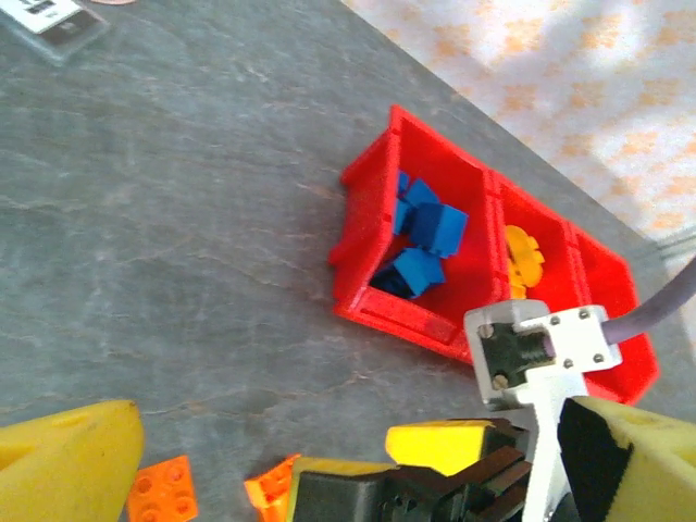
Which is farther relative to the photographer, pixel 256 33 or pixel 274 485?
pixel 256 33

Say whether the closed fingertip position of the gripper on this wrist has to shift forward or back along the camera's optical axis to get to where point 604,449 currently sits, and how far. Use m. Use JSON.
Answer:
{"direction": "back", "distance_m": 0.017}

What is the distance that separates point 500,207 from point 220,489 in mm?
316

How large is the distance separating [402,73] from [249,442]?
478 millimetres

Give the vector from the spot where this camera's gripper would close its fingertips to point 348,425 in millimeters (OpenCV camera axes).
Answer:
(3, 83, 212)

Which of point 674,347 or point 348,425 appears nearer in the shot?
point 348,425

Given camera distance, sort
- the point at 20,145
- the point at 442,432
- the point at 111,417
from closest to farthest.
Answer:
the point at 111,417, the point at 442,432, the point at 20,145

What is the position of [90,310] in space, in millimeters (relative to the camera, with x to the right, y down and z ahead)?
(-145, 28, 244)

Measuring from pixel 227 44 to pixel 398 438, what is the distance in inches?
14.40

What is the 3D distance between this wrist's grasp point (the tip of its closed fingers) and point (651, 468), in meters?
0.05

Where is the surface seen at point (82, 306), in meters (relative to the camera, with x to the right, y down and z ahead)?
(-0.149, 0.025, 0.242)

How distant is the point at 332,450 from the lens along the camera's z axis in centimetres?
29.1

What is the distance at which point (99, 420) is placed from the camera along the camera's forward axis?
8.2 centimetres

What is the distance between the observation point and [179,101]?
33.7 cm

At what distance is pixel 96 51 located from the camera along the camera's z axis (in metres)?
0.31

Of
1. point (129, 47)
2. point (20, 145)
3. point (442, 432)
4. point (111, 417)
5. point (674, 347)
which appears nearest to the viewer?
point (111, 417)

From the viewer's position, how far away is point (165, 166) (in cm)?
30.7

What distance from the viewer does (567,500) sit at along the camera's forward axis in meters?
0.15

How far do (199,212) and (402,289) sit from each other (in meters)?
0.16

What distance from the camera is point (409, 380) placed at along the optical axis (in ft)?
1.16

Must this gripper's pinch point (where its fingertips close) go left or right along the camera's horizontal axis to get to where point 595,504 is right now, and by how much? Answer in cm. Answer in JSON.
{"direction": "right", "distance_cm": 4.6}

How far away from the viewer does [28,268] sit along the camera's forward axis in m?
0.23

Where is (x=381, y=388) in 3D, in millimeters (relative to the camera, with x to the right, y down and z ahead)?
(30, 99, 334)

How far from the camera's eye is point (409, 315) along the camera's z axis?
326mm

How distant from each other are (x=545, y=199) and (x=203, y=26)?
1.688ft

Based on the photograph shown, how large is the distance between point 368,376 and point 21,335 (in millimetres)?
224

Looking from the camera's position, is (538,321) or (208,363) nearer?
(538,321)
